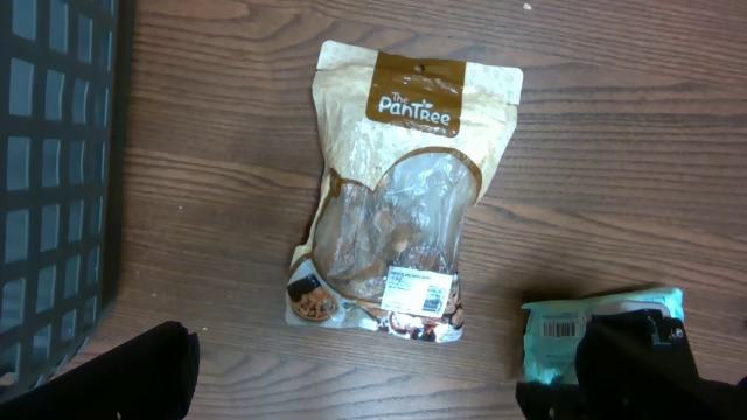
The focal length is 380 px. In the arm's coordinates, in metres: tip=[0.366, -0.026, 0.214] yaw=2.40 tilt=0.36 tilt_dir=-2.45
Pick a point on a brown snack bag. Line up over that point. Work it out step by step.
Brown snack bag: pixel (416, 114)
Where the gripper would land: (363, 230)
Offset right in the image ≈ 0.038 m
Offset up in the image ≈ 0.085 m
Image right, in the arm's axes = (cos(yaw), sin(yaw)) = (cos(2.40), sin(2.40)) = (-0.737, 0.675)
Image up, in the arm's axes = (-sin(yaw), cos(yaw)) = (-0.675, -0.737)
Move = offset right × image right + offset up × image up = 0.038 × (-0.737, 0.675) + 0.085 × (-0.675, -0.737) = (-0.085, -0.037) m
Target = tip + move = (0.366, -0.026) + (-0.085, -0.037) = (0.281, -0.063) m
Length of the move = √((-0.085)² + (-0.037)²) = 0.093 m
Lined up to begin with (within 0.02 m)? 0.093 ≥ 0.02, so no
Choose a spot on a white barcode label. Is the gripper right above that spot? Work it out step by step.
White barcode label: pixel (556, 327)
Where the gripper would land: (363, 230)
Offset right in the image ≈ 0.159 m
Offset up in the image ≈ -0.082 m
Image right, in the arm's axes = (cos(yaw), sin(yaw)) = (cos(2.40), sin(2.40)) = (-0.737, 0.675)
Image up, in the arm's axes = (-sin(yaw), cos(yaw)) = (-0.675, -0.737)
Move = offset right × image right + offset up × image up = 0.159 × (-0.737, 0.675) + (-0.082) × (-0.675, -0.737) = (-0.062, 0.168) m
Target = tip + move = (0.366, -0.026) + (-0.062, 0.168) = (0.304, 0.142) m
Length of the move = √((-0.062)² + 0.168²) = 0.179 m
Lined up (within 0.02 m)? 0.179 ≥ 0.02, so no
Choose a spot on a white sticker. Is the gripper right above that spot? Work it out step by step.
White sticker: pixel (416, 292)
Where the gripper would land: (363, 230)
Offset right in the image ≈ 0.040 m
Offset up in the image ≈ -0.047 m
Image right, in the arm's axes = (cos(yaw), sin(yaw)) = (cos(2.40), sin(2.40)) = (-0.737, 0.675)
Image up, in the arm's axes = (-sin(yaw), cos(yaw)) = (-0.675, -0.737)
Move = offset right × image right + offset up × image up = 0.040 × (-0.737, 0.675) + (-0.047) × (-0.675, -0.737) = (0.002, 0.062) m
Target = tip + move = (0.366, -0.026) + (0.002, 0.062) = (0.368, 0.036) m
Length of the move = √(0.002² + 0.062²) = 0.062 m
Lined up (within 0.02 m)? 0.062 ≥ 0.02, so no
